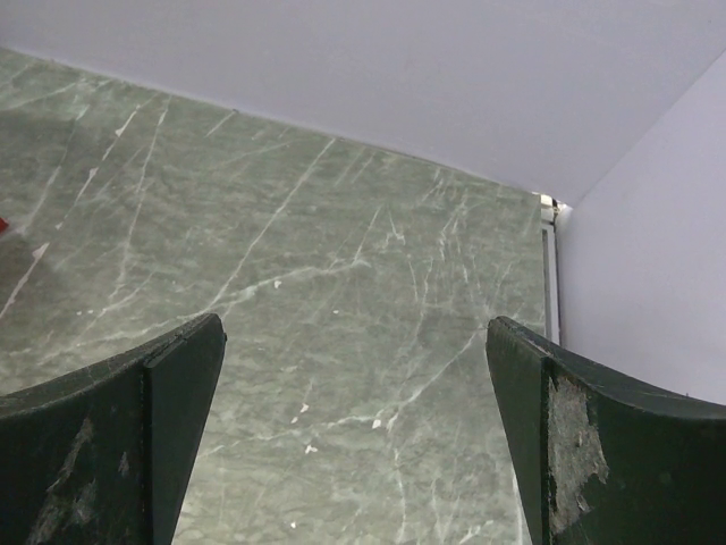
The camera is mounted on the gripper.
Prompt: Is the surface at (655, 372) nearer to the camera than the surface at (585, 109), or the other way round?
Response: the surface at (655, 372)

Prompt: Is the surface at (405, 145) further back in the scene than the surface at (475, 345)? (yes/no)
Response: yes

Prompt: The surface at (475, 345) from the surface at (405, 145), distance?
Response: 12.3 in

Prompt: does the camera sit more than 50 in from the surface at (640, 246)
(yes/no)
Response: no

